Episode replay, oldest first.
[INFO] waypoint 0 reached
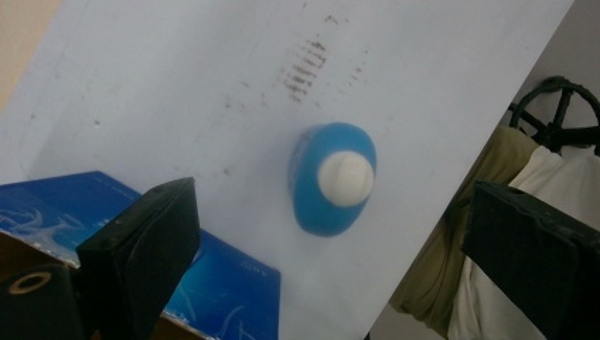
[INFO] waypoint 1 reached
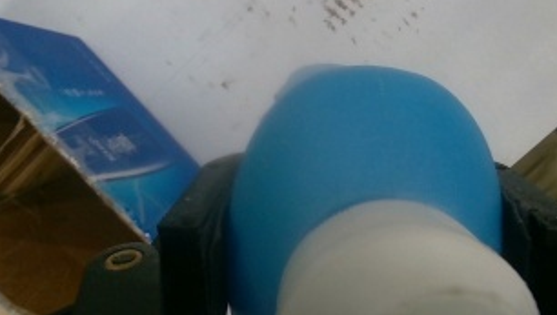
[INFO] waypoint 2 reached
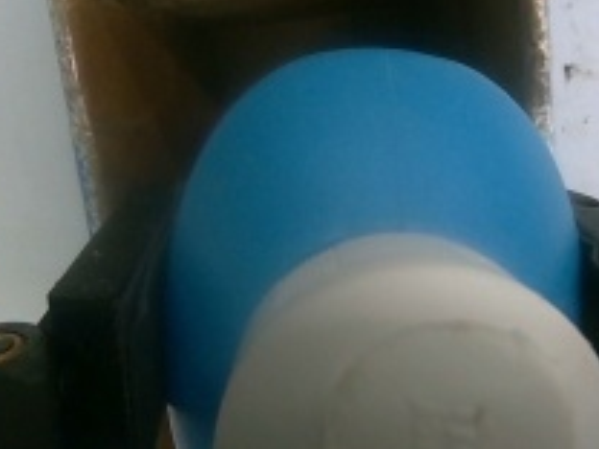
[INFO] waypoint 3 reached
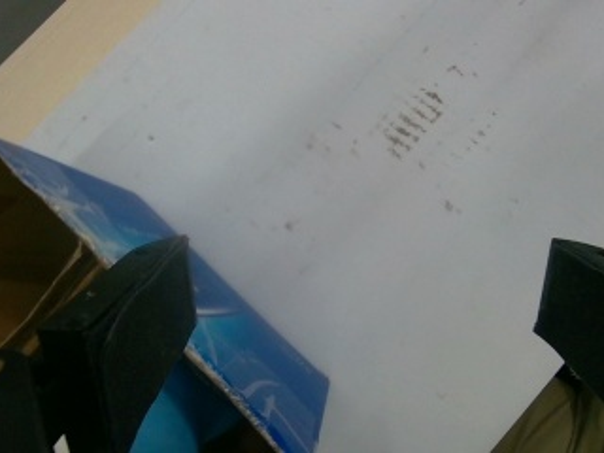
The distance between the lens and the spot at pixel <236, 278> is 36.9cm.
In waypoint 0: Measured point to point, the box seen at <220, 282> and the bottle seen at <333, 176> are 16.9cm apart.
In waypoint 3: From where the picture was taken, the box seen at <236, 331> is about 27.3cm away.
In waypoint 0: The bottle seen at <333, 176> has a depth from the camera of 17.7cm.
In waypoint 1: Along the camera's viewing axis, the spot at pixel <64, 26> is 39.5cm out.
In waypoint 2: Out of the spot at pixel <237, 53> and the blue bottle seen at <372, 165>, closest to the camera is the blue bottle seen at <372, 165>.
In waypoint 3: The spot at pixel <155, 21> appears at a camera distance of 40.9cm.
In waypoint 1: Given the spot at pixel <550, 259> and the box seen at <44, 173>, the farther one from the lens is the box seen at <44, 173>.
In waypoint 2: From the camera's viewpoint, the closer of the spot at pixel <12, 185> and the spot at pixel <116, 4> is the spot at pixel <116, 4>.
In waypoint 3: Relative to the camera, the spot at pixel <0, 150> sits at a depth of 22.4cm.
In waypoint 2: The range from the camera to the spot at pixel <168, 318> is 8.7cm.
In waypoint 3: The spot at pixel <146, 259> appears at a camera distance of 8.6cm.
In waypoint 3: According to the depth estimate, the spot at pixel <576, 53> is 36.9cm from the camera.
